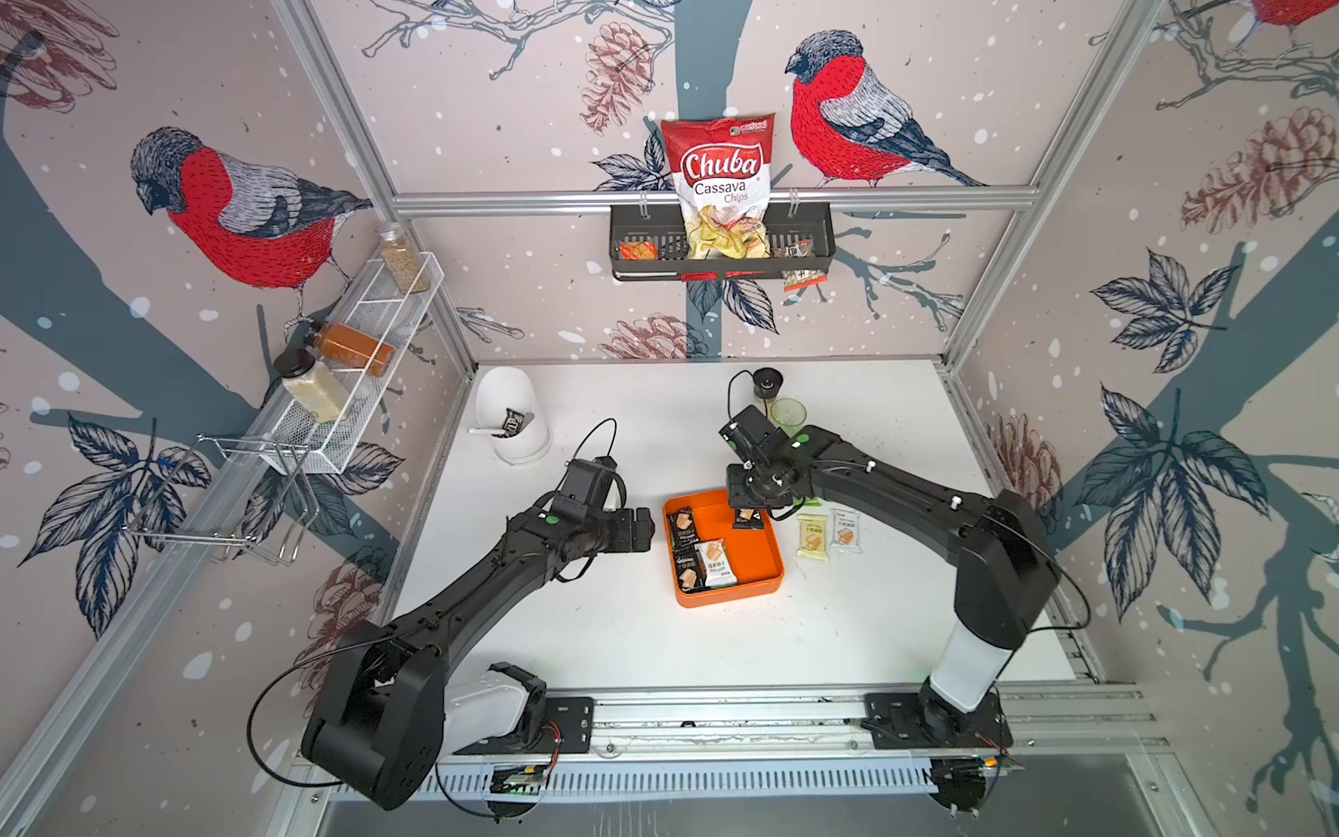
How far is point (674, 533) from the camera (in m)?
0.914
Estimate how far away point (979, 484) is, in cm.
102.0
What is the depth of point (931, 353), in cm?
126.8
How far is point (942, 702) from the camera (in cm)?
64.3
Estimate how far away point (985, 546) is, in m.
0.455
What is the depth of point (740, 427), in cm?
68.7
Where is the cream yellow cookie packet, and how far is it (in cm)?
(813, 544), 91.4 cm
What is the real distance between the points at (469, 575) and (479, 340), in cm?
82.5
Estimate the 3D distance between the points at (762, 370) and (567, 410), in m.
0.446
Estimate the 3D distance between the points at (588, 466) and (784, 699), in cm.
47.4
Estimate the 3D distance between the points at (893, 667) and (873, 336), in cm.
73.2
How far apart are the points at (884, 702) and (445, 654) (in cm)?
64.2
